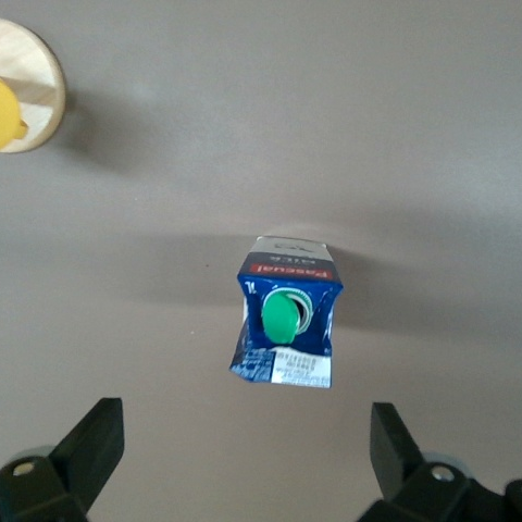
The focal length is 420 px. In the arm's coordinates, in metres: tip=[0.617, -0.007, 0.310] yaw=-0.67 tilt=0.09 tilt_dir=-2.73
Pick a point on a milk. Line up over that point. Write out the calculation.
Milk: at (287, 320)
Spot straight below the gripper: (265, 334)
Gap right in the picture: about 0.015 m
Gap up in the picture: about 0.010 m
Picture right, in the arm's axes = (cos(yaw), sin(yaw)) = (cos(-0.67), sin(-0.67)) = (0.784, -0.621)
Picture up, in the arm's axes = (-sin(yaw), cos(yaw)) = (0.621, 0.784)
Move = gap right * picture right + gap up * picture up = 0.015 * (0.784, -0.621) + 0.010 * (0.621, 0.784) = (0.018, -0.001) m
Goal = tip + move = (0.617, -0.007) + (0.018, -0.001) = (0.635, -0.008) m
Distance to move = sqrt(0.018^2 + (-0.001)^2) = 0.018 m
Already lined up (within 0.02 m)? 0.018 < 0.02, so yes
